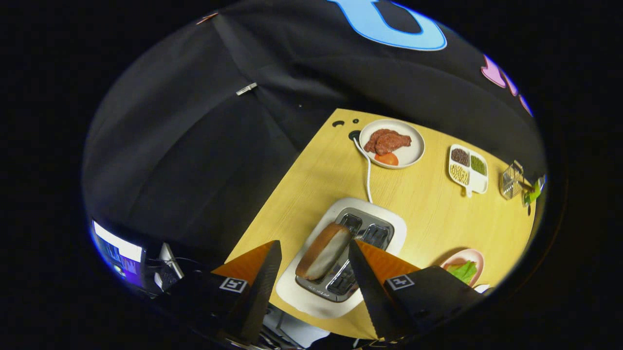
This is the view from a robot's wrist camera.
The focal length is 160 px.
Is the toaster at [340, 253] less than 400 millimetres out from the lens?
(A) No
(B) Yes
B
From the camera, how far is pixel [251, 179]?
(A) 458 millimetres
(B) 796 millimetres
(C) 1384 millimetres
B
How far off is pixel [207, 136] from the toaster at [340, 253]?
(A) 1454 millimetres
(B) 699 millimetres
(C) 1008 millimetres
(D) 484 millimetres
B
